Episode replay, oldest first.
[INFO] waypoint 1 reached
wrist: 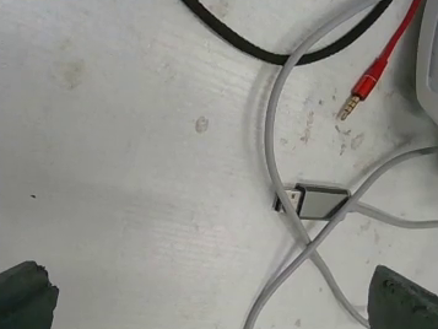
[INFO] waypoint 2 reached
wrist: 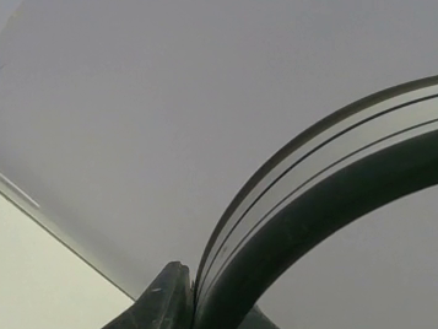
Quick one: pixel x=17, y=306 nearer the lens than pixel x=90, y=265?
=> yes
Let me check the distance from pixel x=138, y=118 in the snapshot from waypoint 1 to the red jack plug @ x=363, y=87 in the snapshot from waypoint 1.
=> roughly 0.122 m
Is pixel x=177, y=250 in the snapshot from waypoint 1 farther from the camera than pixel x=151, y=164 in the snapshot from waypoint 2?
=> no
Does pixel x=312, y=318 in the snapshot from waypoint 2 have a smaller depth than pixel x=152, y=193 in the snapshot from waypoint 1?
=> no
